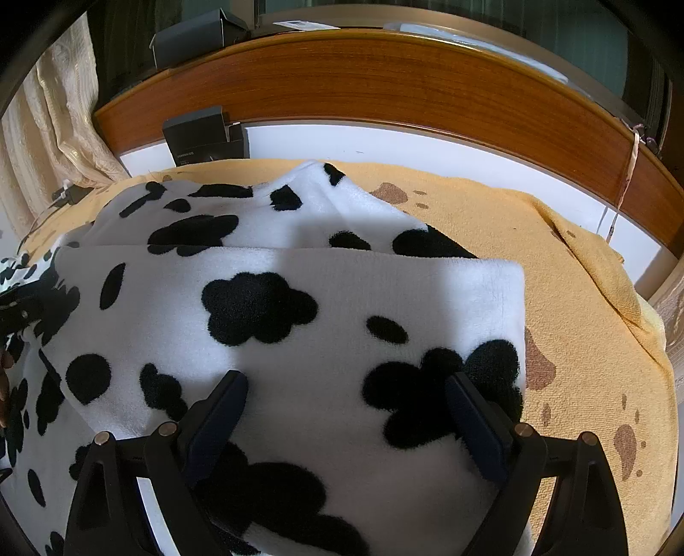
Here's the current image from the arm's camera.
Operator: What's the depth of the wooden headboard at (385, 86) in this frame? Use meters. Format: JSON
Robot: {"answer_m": 0.207}
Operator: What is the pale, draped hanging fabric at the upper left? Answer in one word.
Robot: Curtain
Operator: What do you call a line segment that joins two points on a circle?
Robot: A line segment joining two points on a circle is called a chord.
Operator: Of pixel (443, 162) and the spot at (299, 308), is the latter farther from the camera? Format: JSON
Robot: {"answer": false}
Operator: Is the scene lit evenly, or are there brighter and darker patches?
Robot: Uneven, with bright patches and shadows
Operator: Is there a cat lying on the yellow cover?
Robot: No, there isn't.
